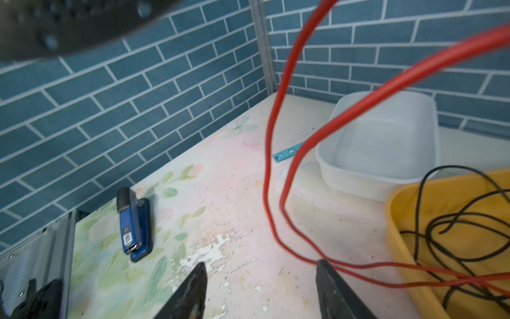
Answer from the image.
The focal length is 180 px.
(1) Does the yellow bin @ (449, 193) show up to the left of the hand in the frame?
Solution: Nope.
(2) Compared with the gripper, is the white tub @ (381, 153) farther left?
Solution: Nope.
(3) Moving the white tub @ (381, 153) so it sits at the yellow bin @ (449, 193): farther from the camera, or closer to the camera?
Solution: Closer.
